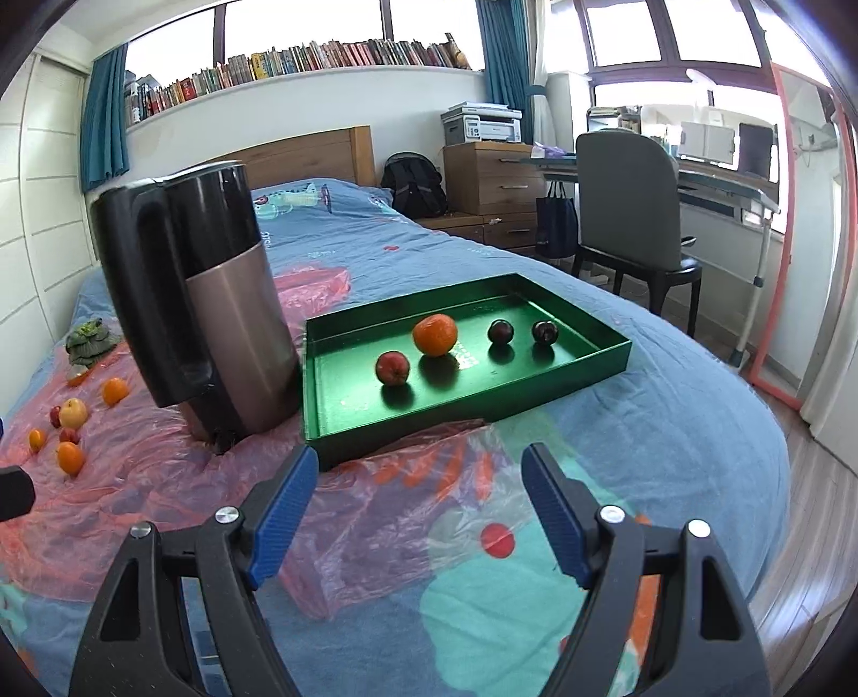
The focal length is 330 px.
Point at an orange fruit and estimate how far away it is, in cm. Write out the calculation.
Location: (433, 335)
Opposite edges: (414, 343), (456, 328)
Size in pixels = √((456 − 414)² + (343 − 328)²) = 45 px
True size ≈ 4.4 cm
Distance from the camera = focal length × true size / size in pixels = 330 × 4.4 / 45 = 32.3 cm
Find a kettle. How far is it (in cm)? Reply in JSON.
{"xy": [183, 257], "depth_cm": 18.1}
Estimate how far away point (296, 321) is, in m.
0.414
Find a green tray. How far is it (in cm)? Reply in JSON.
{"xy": [353, 415], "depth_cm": 28.0}
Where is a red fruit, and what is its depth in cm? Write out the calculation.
Location: (391, 366)
Opposite edges: (375, 368), (409, 368)
Size in pixels = 409 − 375 = 34 px
True size ≈ 3.1 cm
Distance from the camera = focal length × true size / size in pixels = 330 × 3.1 / 34 = 30.1 cm
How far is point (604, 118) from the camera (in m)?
1.219
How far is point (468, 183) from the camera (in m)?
1.635
